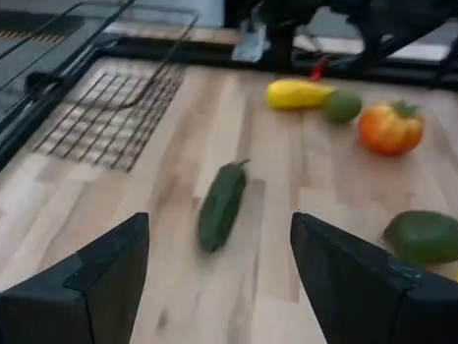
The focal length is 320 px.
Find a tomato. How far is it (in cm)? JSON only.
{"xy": [391, 121], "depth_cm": 41.8}
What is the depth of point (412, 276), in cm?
6.3
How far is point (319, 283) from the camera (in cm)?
8.6
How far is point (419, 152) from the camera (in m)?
0.453
